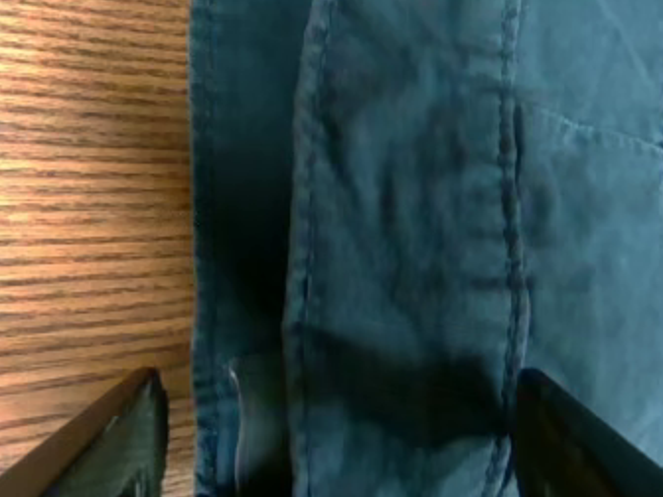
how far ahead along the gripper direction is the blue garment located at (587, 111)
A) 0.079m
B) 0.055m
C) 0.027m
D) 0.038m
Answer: B
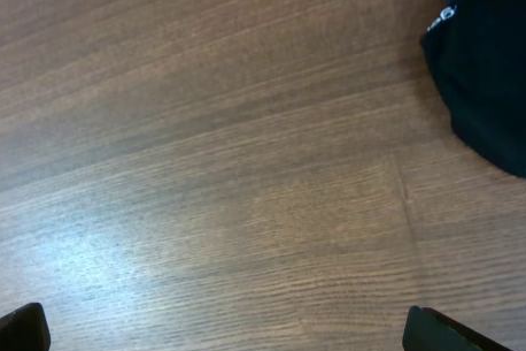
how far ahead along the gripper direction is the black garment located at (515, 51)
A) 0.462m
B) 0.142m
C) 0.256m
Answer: B
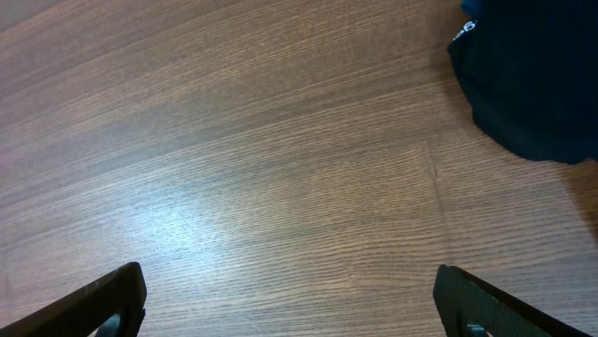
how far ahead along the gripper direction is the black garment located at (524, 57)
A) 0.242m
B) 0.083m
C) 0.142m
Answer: C
